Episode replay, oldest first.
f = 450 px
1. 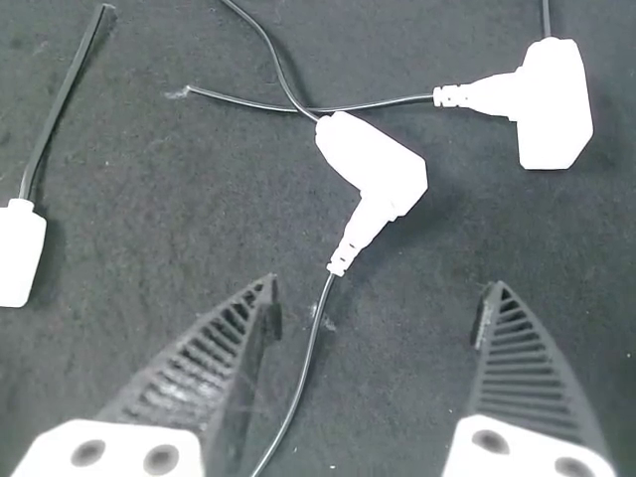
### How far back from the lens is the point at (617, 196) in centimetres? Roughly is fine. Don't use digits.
nineteen centimetres

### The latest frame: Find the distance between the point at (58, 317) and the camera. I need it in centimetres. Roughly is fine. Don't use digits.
twenty-three centimetres

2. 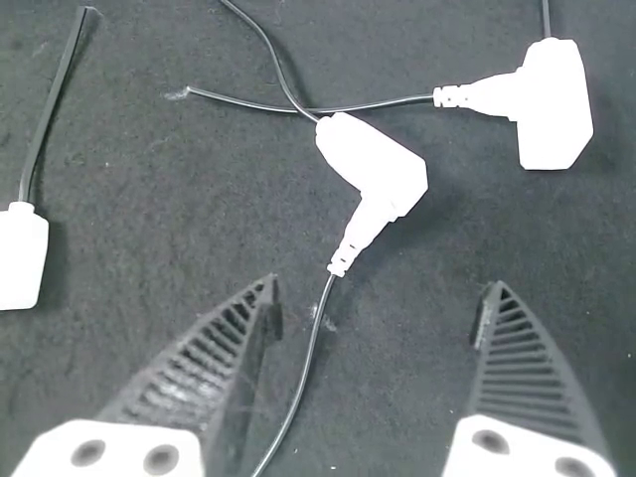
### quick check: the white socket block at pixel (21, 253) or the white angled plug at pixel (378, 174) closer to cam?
the white angled plug

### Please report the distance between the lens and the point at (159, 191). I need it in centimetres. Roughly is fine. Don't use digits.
twenty-four centimetres

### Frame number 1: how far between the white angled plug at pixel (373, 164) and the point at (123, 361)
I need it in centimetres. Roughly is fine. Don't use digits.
fifteen centimetres

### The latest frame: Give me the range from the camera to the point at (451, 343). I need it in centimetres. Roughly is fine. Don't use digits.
nineteen centimetres

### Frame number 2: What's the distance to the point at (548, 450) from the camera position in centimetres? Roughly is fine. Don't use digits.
seven centimetres

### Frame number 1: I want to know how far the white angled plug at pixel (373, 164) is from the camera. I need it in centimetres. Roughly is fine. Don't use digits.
twenty centimetres

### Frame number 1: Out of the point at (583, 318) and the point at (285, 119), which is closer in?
the point at (583, 318)

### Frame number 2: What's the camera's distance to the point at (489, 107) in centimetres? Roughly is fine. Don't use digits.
twenty centimetres

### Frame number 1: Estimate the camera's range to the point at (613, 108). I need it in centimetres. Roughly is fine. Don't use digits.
twenty centimetres

